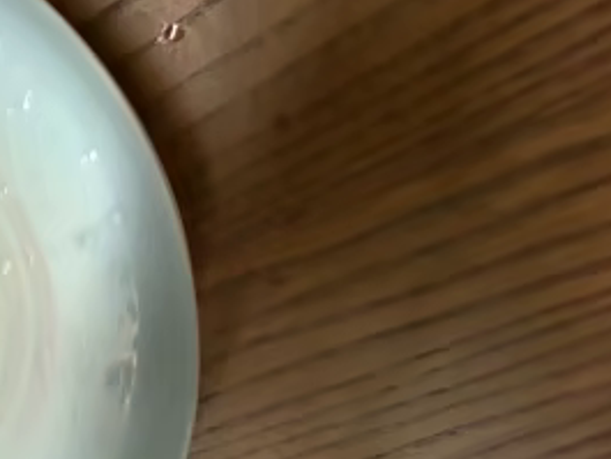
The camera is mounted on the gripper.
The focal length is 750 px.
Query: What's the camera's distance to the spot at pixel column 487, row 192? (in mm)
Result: Approx. 179 mm
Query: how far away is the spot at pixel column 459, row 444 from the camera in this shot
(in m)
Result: Approx. 0.196 m
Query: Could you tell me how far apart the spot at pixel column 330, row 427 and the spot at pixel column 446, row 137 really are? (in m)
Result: Approx. 0.077 m
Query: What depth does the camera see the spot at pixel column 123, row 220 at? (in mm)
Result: Approx. 163 mm
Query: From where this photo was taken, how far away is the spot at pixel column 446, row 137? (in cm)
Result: Approx. 17.5 cm
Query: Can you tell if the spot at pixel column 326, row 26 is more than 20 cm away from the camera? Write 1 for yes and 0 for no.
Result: 0
